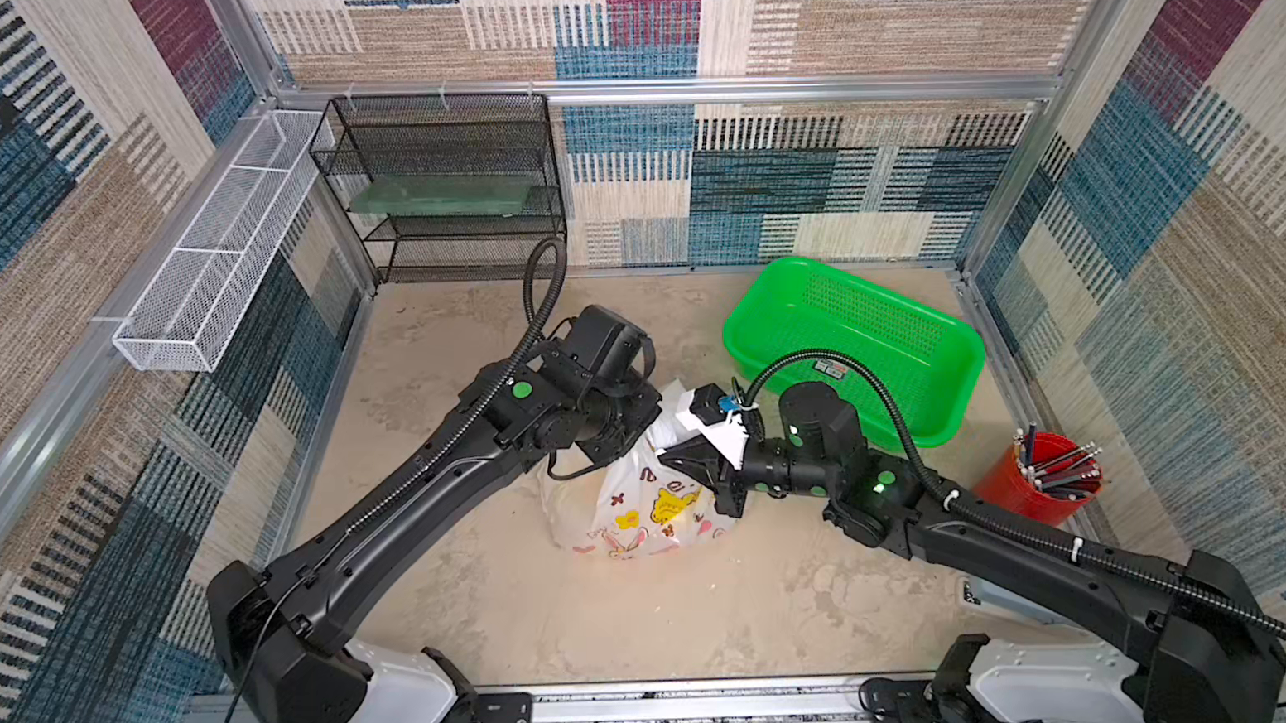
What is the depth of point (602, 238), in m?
1.215
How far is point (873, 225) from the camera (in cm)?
120.6
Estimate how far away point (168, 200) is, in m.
0.758
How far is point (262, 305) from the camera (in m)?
0.939
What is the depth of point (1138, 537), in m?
0.864
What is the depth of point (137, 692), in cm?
69.6
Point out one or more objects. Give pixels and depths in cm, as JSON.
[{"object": "red pen cup", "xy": [1049, 475], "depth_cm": 83.8}, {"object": "black wire mesh shelf", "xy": [444, 185], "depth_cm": 109.1}, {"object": "white wire mesh tray", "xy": [187, 320], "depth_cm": 71.4}, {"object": "green board on shelf", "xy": [414, 195], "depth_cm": 100.1}]
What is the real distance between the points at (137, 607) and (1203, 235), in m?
1.303
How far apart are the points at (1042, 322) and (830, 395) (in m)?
0.687
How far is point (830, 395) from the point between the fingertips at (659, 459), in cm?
22.3
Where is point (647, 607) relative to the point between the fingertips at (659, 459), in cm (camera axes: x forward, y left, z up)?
11.4, 1.3, -22.2
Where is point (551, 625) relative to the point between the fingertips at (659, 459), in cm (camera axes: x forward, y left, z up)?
10.1, 14.0, -24.0
